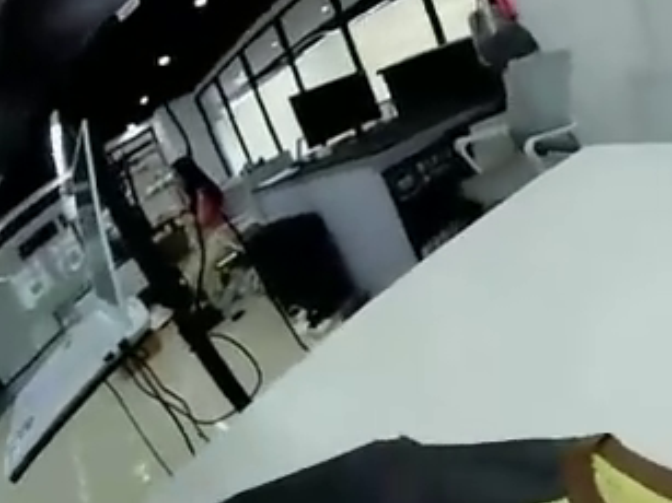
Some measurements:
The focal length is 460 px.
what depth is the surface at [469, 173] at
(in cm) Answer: 214.9 centimetres.
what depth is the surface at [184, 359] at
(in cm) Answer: 323.9 centimetres.
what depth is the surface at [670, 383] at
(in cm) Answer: 23.9 centimetres.
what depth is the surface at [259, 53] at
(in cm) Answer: 494.9 centimetres.
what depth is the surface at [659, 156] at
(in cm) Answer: 64.9 centimetres.
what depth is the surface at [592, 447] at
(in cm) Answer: 22.5 centimetres.
